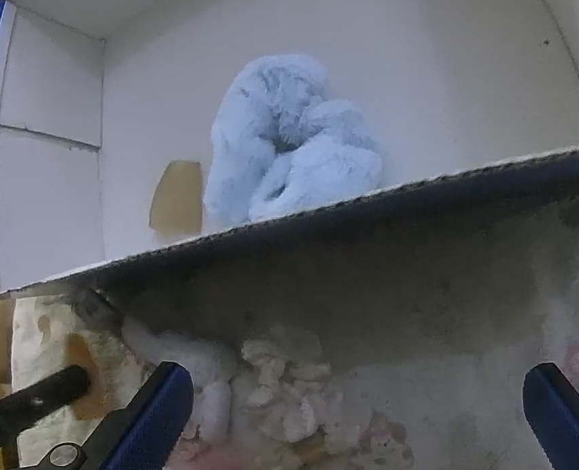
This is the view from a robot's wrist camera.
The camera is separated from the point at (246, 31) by 24.4 centimetres.
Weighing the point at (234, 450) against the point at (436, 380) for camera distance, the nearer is the point at (436, 380).
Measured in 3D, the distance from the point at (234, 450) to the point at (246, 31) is 24.5 centimetres.
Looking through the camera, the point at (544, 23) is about 16.0 centimetres away.
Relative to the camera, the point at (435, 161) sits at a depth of 18.4 centimetres.
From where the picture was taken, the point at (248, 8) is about 24.6 centimetres away.
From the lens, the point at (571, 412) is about 7.0 centimetres away.
